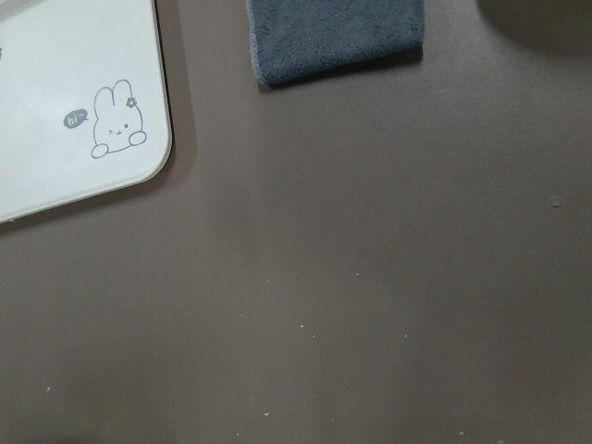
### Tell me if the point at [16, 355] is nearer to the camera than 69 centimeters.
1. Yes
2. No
1

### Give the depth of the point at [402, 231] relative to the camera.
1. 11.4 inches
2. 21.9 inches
1

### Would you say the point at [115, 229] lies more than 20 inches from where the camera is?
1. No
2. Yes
1

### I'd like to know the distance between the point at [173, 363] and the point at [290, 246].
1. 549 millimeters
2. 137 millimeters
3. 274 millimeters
2

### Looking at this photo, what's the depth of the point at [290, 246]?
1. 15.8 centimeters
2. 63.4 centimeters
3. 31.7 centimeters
3

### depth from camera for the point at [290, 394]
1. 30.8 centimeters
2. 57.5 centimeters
1

